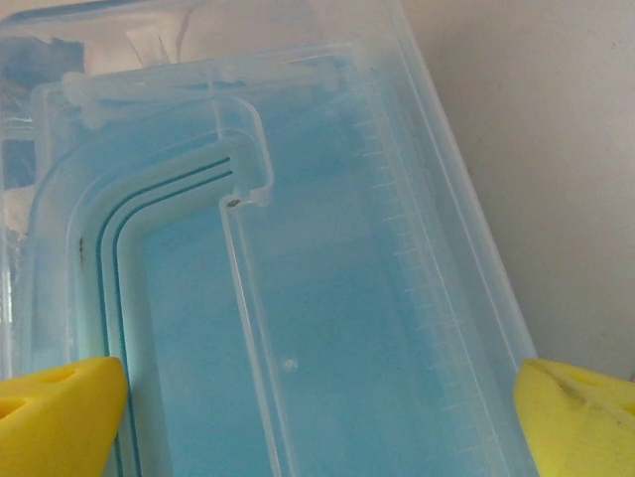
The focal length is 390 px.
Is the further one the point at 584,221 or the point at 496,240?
the point at 496,240

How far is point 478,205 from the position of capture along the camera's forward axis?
6.38 inches

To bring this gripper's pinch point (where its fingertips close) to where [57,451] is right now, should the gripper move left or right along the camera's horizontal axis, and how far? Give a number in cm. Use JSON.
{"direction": "left", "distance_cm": 4.9}

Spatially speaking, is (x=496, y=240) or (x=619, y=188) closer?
(x=619, y=188)

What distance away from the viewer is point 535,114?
0.14 m

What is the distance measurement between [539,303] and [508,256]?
0.02 meters

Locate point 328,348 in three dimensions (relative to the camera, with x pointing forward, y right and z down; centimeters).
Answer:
(13.8, 0.5, 3.9)

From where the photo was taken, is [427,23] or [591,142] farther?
[427,23]

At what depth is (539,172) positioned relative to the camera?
0.475ft

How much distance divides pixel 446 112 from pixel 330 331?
11.2cm

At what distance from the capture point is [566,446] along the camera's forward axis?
77 mm

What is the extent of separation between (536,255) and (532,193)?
0.02 meters

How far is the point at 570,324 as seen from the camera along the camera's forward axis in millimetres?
139

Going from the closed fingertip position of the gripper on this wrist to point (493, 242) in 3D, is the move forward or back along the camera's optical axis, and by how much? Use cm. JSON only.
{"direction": "forward", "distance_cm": 6.3}

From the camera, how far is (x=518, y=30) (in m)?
0.15

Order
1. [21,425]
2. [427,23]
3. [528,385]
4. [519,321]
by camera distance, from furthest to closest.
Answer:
[427,23] > [519,321] > [528,385] > [21,425]

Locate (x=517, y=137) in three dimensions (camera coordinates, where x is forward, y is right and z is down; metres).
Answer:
(0.151, 0.079, -0.039)

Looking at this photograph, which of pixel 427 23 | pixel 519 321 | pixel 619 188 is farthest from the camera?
pixel 427 23

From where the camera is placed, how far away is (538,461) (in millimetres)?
86

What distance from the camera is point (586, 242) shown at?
132 mm

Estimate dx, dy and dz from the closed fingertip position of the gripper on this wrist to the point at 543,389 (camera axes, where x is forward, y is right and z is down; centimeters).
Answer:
(-1.1, 4.8, -0.1)

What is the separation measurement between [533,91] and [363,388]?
125mm

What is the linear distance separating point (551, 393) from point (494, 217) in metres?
0.09

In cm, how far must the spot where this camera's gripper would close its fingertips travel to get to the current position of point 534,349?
9.5

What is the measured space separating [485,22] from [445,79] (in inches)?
1.04

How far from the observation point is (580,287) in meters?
0.14

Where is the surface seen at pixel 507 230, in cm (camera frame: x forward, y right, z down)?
(15.7, 7.8, -0.3)
